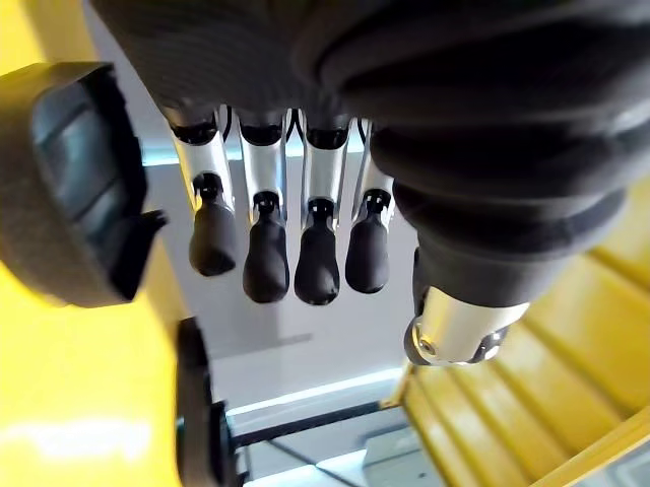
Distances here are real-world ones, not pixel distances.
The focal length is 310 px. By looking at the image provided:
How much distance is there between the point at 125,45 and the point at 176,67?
0.011m

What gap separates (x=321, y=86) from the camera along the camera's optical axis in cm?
6.9

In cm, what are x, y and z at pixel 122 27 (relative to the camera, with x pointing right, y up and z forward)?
(-4.6, 5.0, 6.7)

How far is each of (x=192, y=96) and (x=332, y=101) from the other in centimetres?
3.7

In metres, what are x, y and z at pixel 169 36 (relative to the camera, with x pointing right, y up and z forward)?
(-0.035, 0.047, 0.067)

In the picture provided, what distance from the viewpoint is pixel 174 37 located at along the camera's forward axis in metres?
0.066

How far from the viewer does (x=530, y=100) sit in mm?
46

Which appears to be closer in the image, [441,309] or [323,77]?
[323,77]

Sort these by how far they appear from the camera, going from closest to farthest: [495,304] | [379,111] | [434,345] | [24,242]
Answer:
[379,111], [495,304], [434,345], [24,242]

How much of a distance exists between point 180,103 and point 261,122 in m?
0.034

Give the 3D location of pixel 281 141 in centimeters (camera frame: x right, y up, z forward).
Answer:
(-1.9, 4.3, 11.8)

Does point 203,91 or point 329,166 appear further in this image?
point 329,166

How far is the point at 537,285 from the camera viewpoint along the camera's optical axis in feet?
0.244

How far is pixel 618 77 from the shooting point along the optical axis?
0.149ft

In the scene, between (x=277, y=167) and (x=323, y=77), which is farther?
(x=277, y=167)

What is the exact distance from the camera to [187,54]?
2.69 inches

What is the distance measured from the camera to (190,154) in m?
0.122

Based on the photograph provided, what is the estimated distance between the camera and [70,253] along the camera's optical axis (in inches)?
6.40

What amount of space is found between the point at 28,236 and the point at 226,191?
10.1 cm

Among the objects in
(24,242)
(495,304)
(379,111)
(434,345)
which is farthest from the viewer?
(24,242)

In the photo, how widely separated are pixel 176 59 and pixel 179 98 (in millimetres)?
14

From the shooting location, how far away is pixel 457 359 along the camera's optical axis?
0.118 meters

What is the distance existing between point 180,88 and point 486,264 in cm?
8.5
